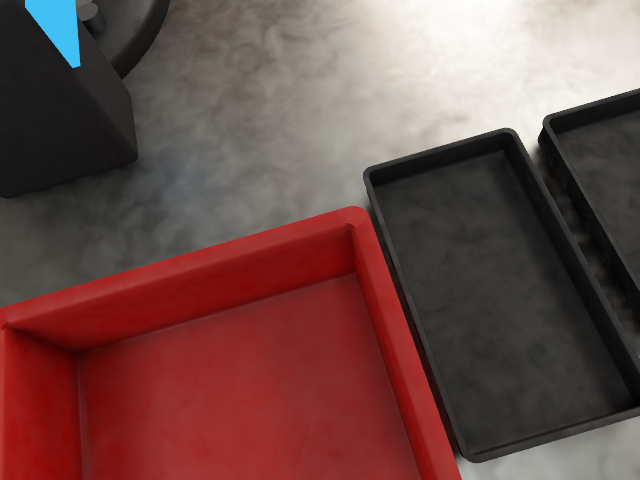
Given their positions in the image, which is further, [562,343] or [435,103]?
[435,103]

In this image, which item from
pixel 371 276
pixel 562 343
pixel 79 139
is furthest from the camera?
pixel 79 139

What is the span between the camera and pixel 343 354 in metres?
0.822

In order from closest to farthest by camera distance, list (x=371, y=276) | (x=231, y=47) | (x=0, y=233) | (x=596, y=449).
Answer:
(x=371, y=276) → (x=596, y=449) → (x=0, y=233) → (x=231, y=47)

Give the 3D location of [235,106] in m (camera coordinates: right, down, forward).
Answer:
(-0.182, -0.288, 1.080)

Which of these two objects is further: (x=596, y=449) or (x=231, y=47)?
(x=231, y=47)

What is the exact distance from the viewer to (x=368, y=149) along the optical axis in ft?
3.271

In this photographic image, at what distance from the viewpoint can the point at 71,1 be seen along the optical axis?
2.833 feet

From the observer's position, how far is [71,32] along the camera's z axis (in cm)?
82.1

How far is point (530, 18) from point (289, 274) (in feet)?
2.584

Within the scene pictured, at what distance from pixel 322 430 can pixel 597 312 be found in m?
0.468

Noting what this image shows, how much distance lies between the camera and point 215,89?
3.627 ft

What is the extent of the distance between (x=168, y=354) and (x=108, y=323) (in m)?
0.116

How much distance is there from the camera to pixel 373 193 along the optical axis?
2.910ft

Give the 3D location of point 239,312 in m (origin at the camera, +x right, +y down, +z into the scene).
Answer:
(-0.140, 0.126, 0.872)

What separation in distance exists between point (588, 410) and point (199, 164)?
818 mm

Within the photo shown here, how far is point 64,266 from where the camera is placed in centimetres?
96.6

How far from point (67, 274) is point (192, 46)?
0.588m

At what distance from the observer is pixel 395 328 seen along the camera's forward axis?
0.644 metres

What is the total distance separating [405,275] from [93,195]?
0.650 metres

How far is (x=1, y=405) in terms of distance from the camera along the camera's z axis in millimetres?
663

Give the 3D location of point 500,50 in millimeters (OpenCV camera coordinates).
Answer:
(382, -401, 1061)

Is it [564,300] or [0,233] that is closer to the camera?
[564,300]
